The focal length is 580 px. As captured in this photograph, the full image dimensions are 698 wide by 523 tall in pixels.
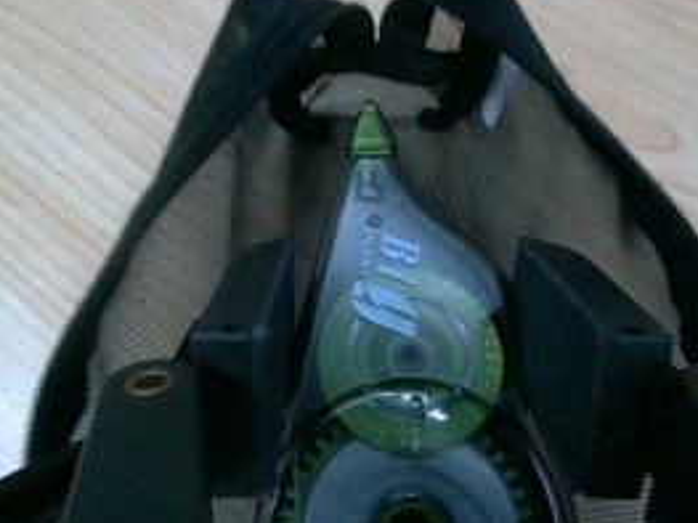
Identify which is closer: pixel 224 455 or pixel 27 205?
pixel 224 455

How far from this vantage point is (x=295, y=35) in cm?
12.3

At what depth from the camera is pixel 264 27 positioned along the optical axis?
0.127 metres

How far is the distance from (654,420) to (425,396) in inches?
1.11

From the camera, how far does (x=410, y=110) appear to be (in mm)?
191

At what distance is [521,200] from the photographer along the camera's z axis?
0.589ft

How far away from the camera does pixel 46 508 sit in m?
0.064

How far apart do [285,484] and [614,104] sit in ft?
0.566

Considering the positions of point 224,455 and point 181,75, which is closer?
point 224,455

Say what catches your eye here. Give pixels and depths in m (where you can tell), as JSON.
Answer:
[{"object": "black mesh pouch", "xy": [184, 248]}, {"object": "correction tape dispenser", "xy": [396, 380], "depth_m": 0.078}]

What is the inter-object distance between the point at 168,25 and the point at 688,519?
0.210 meters

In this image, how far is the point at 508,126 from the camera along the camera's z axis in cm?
18.5

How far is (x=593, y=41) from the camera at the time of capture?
202mm

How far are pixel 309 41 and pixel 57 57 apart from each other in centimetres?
12.7

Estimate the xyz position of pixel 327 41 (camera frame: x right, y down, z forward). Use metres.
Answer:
(-0.006, -0.061, 0.160)

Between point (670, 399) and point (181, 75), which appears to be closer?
point (670, 399)

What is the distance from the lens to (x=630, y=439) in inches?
2.88

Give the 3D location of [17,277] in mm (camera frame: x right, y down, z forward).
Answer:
(-101, 5, 174)
